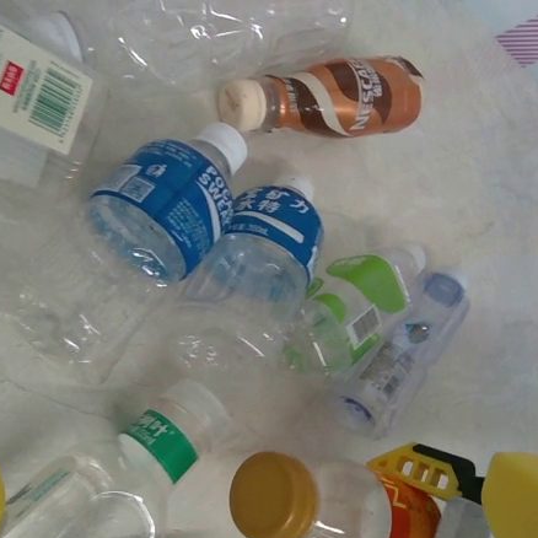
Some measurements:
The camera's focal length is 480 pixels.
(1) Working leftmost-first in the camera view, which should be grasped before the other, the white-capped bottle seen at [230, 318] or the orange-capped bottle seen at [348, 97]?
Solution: The white-capped bottle.
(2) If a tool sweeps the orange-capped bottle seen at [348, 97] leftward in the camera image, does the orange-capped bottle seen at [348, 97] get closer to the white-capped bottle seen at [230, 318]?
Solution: Yes.
